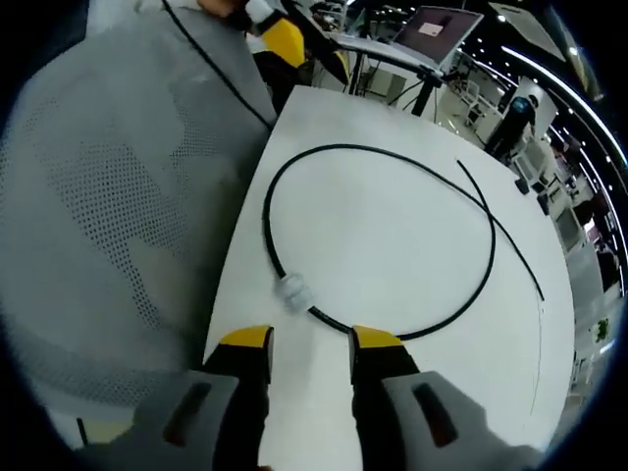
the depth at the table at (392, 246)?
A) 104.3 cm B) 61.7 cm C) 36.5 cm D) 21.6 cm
D)
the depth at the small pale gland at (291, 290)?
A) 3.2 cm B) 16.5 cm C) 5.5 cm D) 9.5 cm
B)
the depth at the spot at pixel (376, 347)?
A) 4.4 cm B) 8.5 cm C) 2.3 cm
B)
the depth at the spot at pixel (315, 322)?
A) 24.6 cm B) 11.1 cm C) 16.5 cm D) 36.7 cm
C)
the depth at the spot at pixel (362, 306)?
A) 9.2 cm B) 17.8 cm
B)
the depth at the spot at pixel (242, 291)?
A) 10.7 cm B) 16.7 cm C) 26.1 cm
B)
